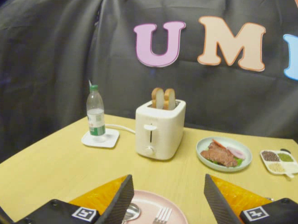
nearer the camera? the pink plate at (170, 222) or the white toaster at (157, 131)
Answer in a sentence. Between the pink plate at (170, 222) and the white toaster at (157, 131), the one more in the foreground is the pink plate.
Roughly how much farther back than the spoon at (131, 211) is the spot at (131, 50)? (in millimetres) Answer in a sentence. The distance from the camera to the spot at (131, 50) exceeds that to the spoon at (131, 211) by 545 mm.
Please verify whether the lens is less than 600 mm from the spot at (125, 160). yes
